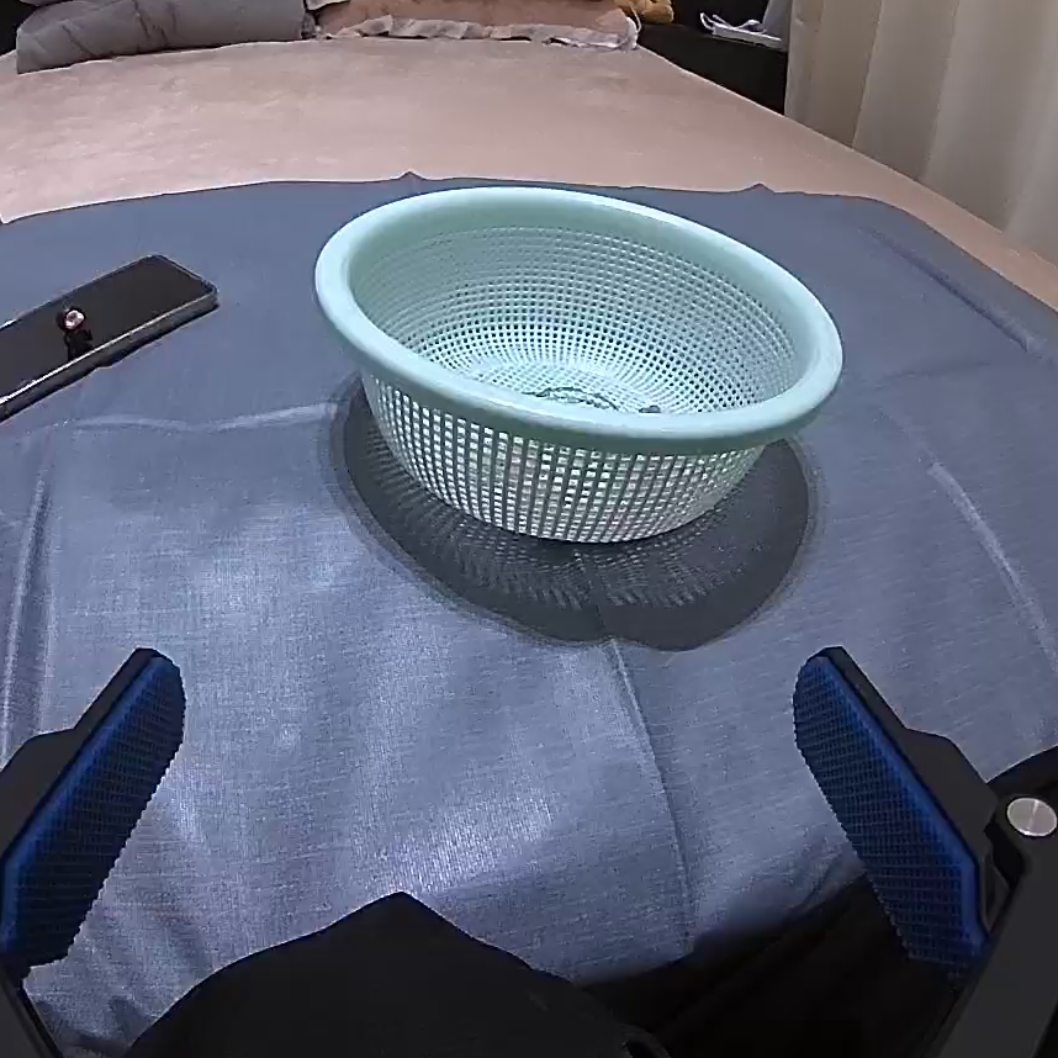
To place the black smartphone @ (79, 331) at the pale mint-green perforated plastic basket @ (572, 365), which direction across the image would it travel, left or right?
Right
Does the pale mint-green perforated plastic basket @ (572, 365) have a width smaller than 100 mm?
Nope
